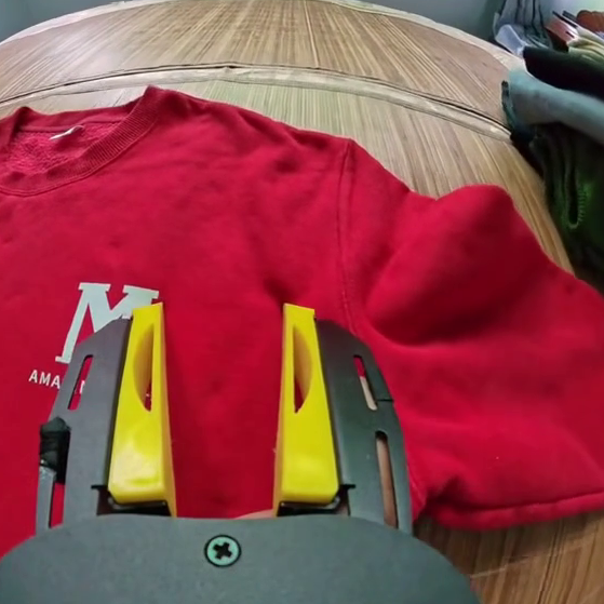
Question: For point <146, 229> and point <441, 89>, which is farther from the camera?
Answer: point <441, 89>

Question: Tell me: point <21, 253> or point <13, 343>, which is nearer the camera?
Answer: point <13, 343>

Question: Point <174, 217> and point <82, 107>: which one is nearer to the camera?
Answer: point <174, 217>

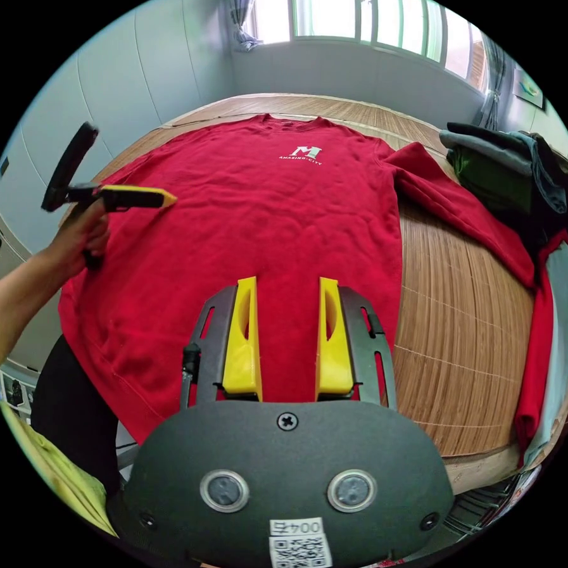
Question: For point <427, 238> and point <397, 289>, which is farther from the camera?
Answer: point <427, 238>

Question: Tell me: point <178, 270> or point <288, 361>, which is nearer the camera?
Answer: point <288, 361>

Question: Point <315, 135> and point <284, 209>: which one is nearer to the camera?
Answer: point <284, 209>

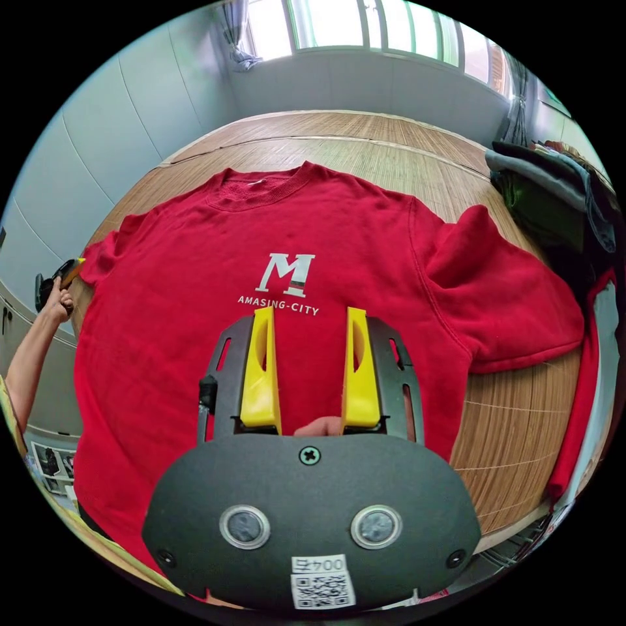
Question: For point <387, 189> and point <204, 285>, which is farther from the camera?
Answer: point <387, 189>

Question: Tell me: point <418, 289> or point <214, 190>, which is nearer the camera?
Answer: point <418, 289>

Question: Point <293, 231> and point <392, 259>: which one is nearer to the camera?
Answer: point <392, 259>

